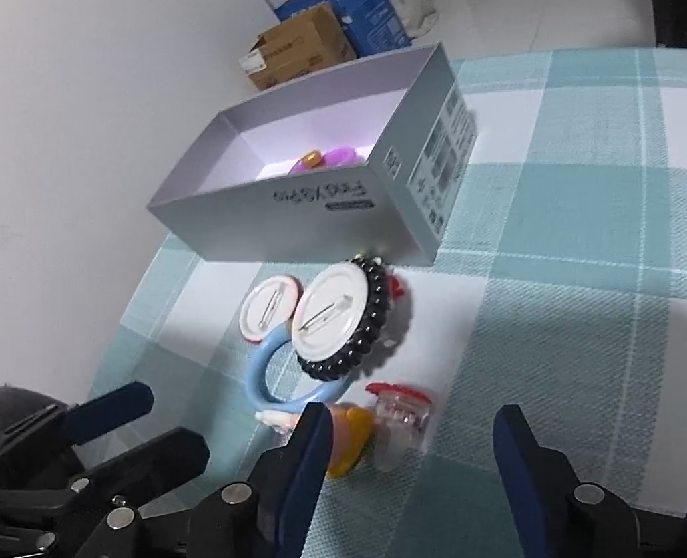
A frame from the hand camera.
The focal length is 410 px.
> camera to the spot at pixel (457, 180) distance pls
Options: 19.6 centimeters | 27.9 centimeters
19.6 centimeters
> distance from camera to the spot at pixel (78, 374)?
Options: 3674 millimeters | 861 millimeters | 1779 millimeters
861 millimeters
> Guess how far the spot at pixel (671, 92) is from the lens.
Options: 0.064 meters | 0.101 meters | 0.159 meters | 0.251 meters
0.159 meters
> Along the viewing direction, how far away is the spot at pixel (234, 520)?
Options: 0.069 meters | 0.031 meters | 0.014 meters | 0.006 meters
0.069 meters
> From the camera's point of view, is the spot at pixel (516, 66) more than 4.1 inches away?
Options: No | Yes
Yes
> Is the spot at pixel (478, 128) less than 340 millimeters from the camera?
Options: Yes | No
Yes
